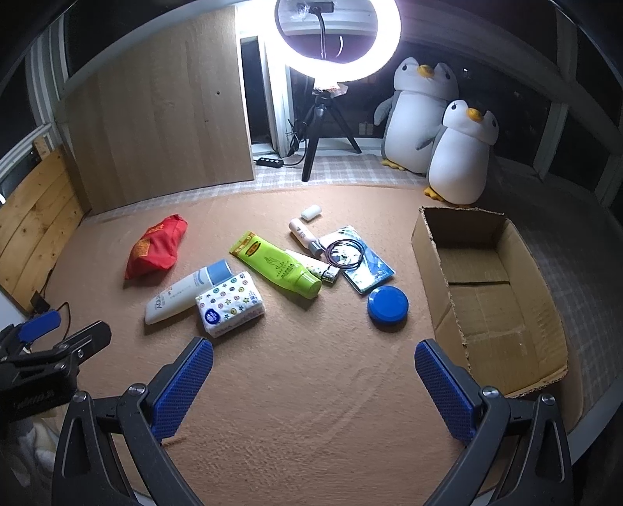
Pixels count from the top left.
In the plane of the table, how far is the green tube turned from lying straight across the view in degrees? approximately 39°
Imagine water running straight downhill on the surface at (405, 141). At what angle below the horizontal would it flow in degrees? approximately 87°
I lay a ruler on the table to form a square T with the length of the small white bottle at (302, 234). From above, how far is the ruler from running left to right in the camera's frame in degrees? approximately 29°
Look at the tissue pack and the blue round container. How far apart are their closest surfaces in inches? approximately 5 inches
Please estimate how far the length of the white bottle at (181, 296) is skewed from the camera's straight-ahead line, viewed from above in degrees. approximately 63°
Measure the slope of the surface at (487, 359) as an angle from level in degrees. approximately 1°
